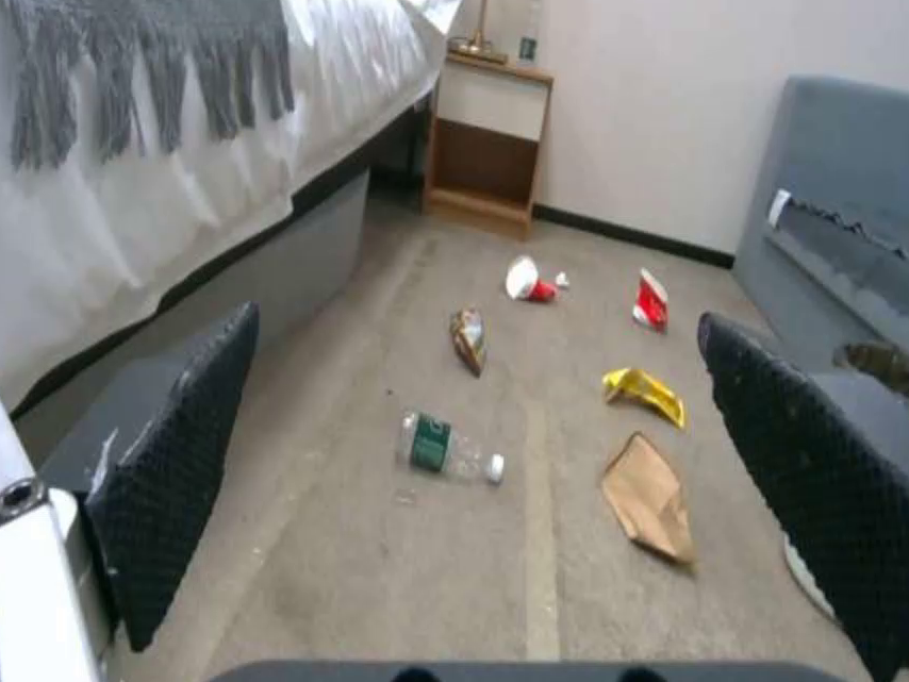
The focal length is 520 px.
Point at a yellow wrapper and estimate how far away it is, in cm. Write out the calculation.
Pixel: (632, 382)
Endpoints: (603, 377), (684, 407)
Apparent span = √((684 − 603)² + (407 − 377)²) = 86 px
True span ≈ 17.2 cm
Distance from the camera = focal length × true span ÷ apparent span = 520 × 17.2 ÷ 86 = 104.0 cm
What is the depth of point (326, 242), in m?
1.137
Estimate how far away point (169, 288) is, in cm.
58.8
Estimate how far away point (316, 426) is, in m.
0.811
